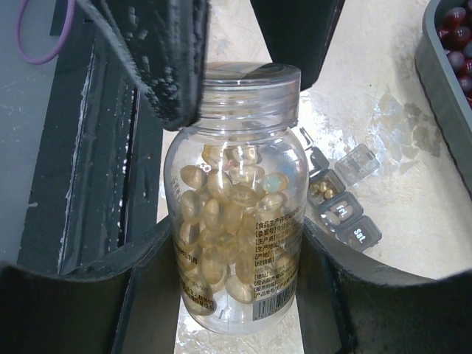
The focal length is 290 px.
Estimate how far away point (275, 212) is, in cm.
9.0
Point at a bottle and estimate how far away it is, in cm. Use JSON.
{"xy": [237, 166], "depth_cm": 8.3}
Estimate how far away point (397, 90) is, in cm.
33.7
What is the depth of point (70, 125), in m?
0.35
